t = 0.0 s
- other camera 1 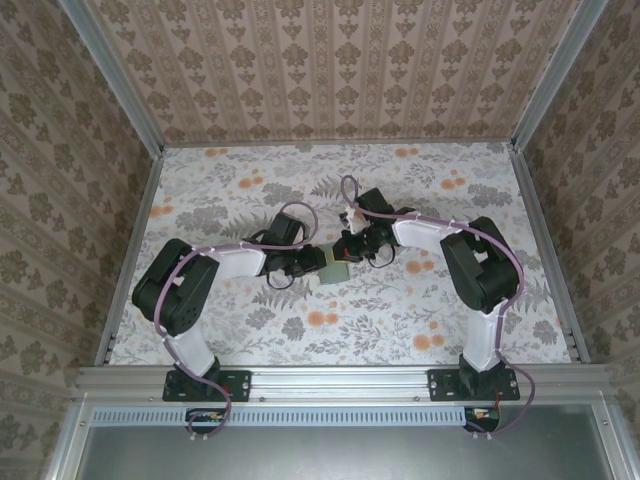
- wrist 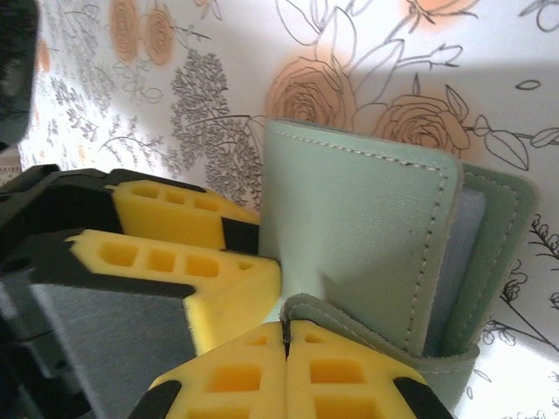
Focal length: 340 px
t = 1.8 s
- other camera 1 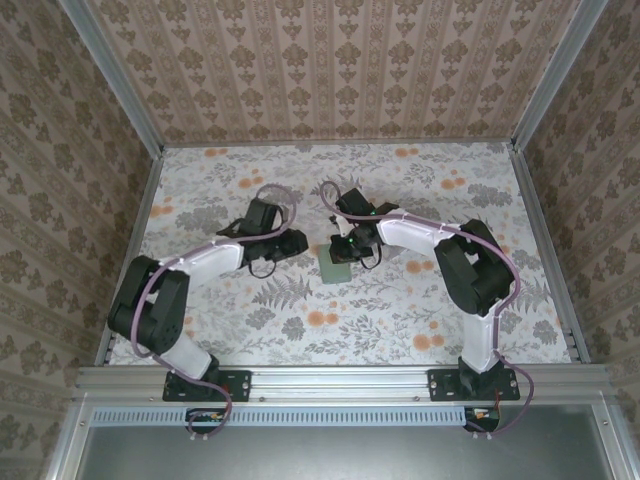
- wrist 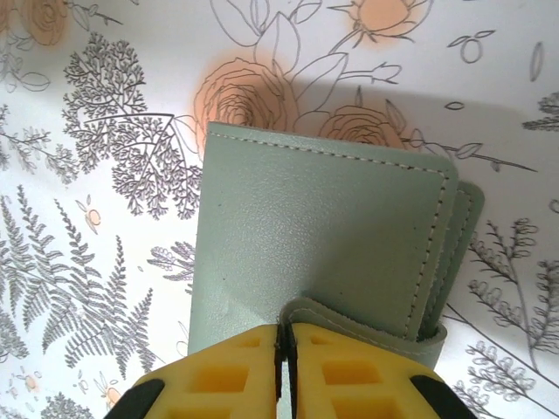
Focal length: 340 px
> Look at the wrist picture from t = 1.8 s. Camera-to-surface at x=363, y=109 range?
around 3.9 in
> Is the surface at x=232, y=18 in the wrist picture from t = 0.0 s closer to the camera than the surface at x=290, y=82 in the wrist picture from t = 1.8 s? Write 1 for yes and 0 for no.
0
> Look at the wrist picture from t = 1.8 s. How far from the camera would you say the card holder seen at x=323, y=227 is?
around 3.4 in
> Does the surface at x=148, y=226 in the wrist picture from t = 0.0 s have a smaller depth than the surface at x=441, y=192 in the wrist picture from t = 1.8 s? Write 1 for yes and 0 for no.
0
